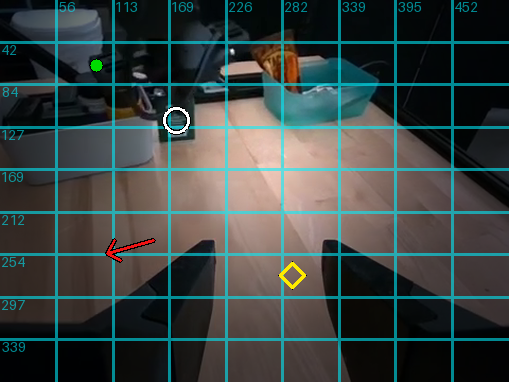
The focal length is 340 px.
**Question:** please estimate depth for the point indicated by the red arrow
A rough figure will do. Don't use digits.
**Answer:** Thirty-seven centimetres.

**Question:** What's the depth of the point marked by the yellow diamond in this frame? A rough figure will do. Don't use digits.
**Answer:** Thirty-seven centimetres.

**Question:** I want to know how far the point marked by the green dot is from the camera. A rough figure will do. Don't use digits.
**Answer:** Thirty-five centimetres.

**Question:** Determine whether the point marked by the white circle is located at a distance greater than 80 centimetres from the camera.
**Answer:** No.

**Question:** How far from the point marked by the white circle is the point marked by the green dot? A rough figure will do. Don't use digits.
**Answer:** Eighteen centimetres.

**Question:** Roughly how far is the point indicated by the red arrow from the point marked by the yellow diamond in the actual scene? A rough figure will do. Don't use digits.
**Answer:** Twenty-one centimetres.

